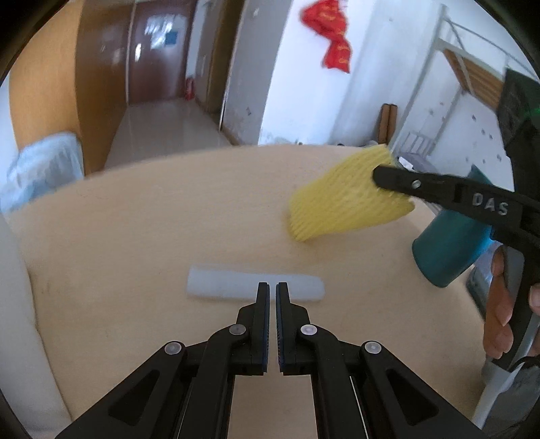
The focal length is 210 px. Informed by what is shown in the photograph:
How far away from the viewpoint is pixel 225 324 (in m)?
0.13

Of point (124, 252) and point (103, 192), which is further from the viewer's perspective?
point (103, 192)

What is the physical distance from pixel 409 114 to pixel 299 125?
841 mm

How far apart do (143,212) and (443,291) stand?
357 mm

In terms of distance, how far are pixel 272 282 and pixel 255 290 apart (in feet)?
0.05

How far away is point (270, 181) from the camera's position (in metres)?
0.24

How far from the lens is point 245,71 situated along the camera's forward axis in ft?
4.20

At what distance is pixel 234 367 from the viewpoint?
2.45 inches

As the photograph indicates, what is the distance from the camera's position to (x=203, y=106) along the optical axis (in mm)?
2349

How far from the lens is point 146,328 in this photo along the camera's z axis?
111 millimetres

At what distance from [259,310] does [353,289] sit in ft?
0.36

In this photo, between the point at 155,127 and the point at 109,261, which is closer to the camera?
the point at 109,261

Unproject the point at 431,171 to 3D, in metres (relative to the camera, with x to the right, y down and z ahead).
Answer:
(1.249, -0.496, 1.209)

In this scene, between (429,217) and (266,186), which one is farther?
(429,217)

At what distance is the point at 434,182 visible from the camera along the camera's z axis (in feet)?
0.32

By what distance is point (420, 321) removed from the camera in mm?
156

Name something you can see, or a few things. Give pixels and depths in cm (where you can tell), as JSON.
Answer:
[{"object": "teal container", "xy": [449, 250], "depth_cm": 17.1}, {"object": "yellow foam net", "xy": [341, 199]}, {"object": "white foam strip", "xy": [223, 285], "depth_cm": 14.6}]

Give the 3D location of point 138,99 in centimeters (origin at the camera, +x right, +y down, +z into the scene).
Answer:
(-217.0, -221.3, 234.1)
